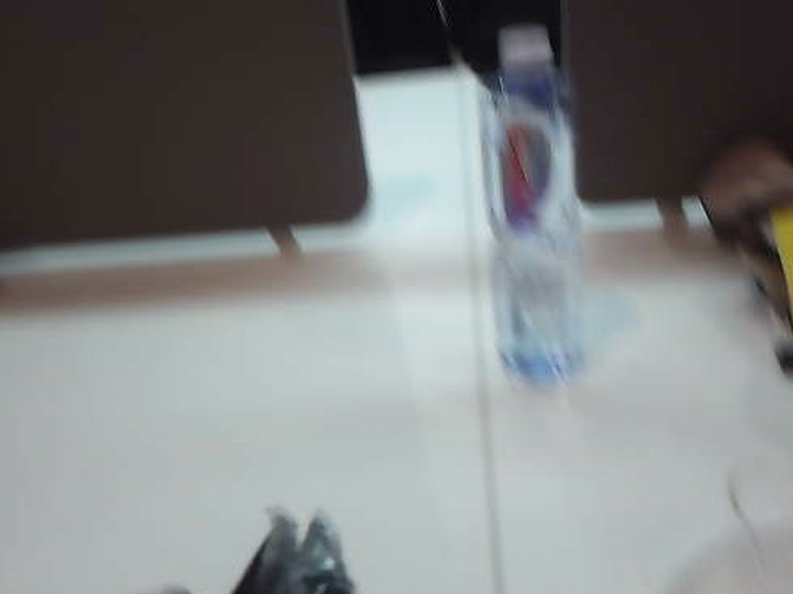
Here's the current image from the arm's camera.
Lateral offset, tool tip to the bottle at pixel (531, 189)? Reply in plain English.
The left/right displacement of the bottle at pixel (531, 189) relative to the tool tip is 10.5 centimetres to the right.
The bottle at pixel (531, 189) — how far ahead of the fingertips along the approach axis? Reply in plain English.
The gripper's remaining advance to be level with the bottle at pixel (531, 189) is 37.0 centimetres.
